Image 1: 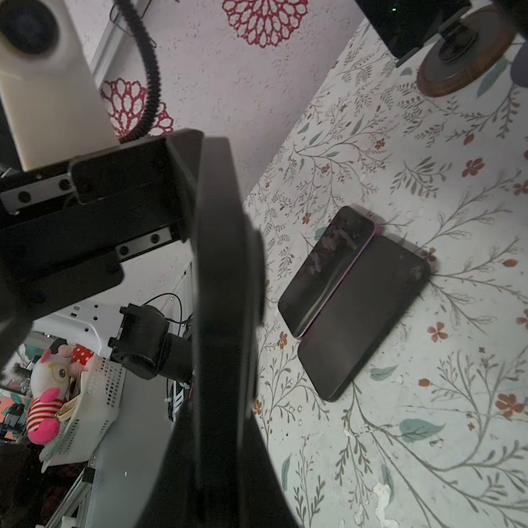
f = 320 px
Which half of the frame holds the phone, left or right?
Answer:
right
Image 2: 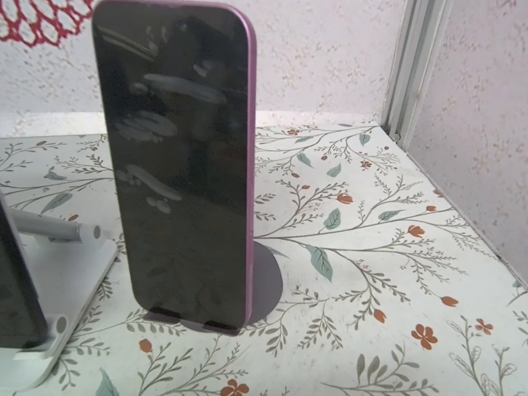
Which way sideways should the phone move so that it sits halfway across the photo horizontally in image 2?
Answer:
right
